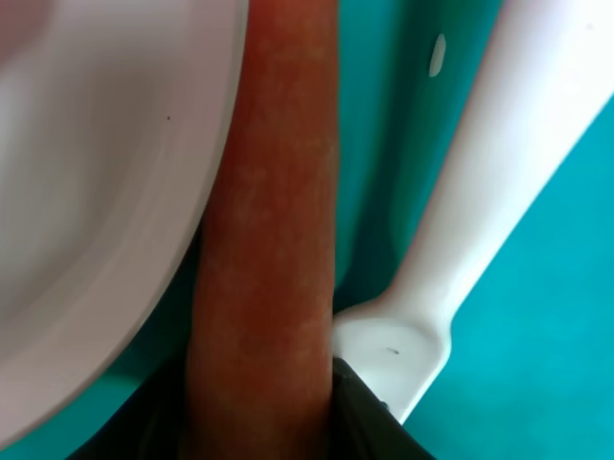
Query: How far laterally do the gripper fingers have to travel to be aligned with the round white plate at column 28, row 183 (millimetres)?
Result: 41 mm to the left.
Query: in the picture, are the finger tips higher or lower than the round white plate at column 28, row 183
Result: Lower.
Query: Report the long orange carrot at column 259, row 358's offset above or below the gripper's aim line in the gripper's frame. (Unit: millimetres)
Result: 22 mm up.
